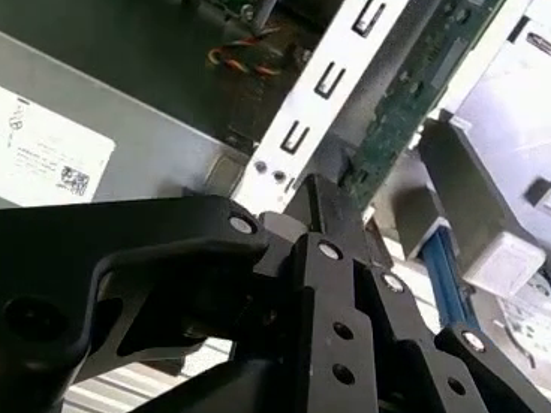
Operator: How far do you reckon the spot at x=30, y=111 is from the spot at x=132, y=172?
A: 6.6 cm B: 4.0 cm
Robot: B
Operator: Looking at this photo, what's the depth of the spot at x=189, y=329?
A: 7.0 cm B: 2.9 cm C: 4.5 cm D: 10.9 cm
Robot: D
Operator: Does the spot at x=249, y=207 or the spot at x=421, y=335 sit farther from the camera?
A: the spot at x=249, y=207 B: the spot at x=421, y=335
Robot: A
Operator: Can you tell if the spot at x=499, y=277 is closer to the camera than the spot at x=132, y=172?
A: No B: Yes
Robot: A
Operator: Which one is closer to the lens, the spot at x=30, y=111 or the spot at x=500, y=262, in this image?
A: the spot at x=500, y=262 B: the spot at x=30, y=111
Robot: B
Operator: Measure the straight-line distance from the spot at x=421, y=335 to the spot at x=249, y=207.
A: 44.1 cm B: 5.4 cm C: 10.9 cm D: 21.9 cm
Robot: C
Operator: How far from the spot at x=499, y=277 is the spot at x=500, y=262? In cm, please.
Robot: 0.8 cm
